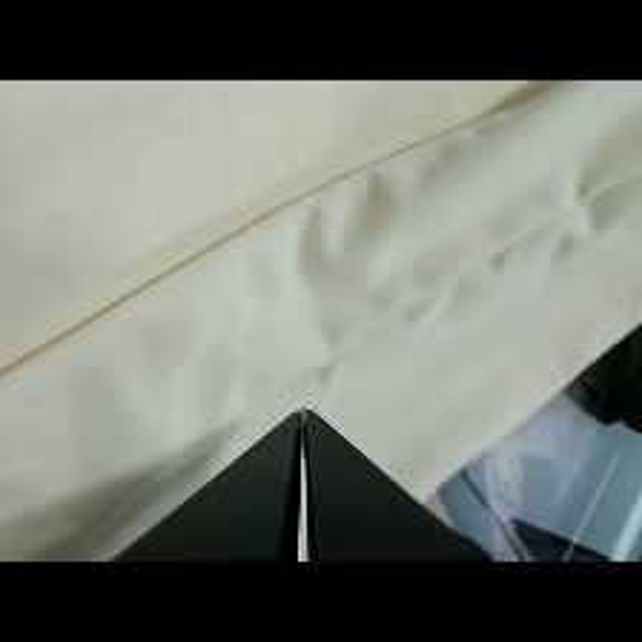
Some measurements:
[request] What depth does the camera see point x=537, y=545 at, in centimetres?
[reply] 48.9 cm
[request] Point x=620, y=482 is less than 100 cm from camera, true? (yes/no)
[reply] Yes
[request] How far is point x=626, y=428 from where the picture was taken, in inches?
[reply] 24.2 in
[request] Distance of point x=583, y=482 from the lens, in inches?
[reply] 21.8 in
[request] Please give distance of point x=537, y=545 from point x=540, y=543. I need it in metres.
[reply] 0.005 m
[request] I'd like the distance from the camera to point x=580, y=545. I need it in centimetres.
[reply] 54.0 cm
